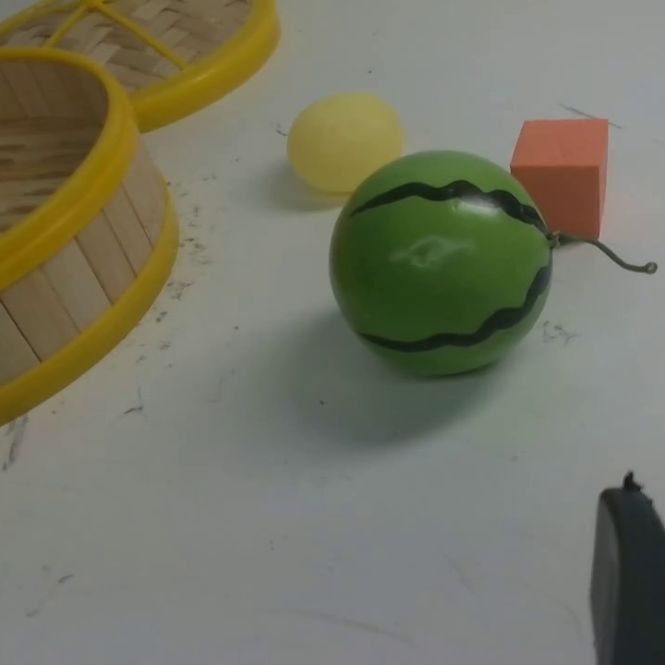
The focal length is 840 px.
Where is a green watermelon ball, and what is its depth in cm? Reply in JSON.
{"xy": [442, 238], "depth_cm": 25.5}
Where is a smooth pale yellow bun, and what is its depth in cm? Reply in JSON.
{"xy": [344, 132], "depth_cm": 38.0}
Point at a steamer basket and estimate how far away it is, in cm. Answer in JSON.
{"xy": [12, 197], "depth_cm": 39.4}
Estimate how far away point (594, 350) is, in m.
0.301
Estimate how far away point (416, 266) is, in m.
0.255
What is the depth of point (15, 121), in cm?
43.9
